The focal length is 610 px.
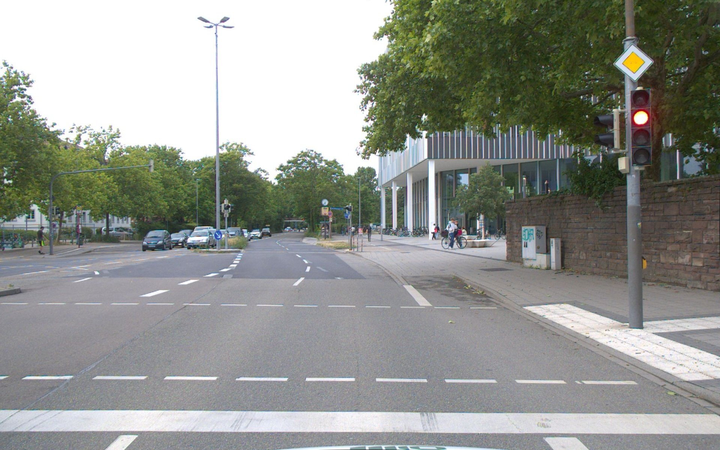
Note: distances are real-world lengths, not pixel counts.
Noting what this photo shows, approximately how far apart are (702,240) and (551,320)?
5.02 m

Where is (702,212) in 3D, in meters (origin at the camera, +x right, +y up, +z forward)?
(7.18, 0.19, 12.90)

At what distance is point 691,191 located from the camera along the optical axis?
13.3 meters

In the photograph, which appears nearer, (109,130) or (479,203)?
(479,203)

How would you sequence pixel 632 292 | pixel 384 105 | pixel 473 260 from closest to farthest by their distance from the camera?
pixel 632 292, pixel 384 105, pixel 473 260

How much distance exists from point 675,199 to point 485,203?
3375 cm

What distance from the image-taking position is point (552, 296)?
42.9 feet

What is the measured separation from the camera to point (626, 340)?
8229mm

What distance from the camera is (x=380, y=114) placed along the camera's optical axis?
1867 cm

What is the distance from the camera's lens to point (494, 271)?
1959 centimetres

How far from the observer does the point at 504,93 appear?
51.1 ft

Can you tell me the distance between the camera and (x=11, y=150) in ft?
139

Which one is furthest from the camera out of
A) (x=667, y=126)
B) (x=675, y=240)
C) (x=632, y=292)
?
(x=667, y=126)

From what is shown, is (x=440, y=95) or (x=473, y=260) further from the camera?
(x=473, y=260)

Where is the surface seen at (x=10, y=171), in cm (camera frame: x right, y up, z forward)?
(-2327, 313, 3966)

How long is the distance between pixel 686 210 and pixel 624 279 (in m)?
2.42

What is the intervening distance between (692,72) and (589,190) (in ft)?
16.9

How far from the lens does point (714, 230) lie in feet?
41.3

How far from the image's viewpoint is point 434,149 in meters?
63.7

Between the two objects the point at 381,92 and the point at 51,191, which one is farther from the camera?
the point at 51,191

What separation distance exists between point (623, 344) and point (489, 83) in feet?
23.5

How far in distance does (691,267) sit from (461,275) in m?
7.14

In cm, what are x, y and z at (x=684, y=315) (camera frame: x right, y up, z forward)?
(517, -145, 981)
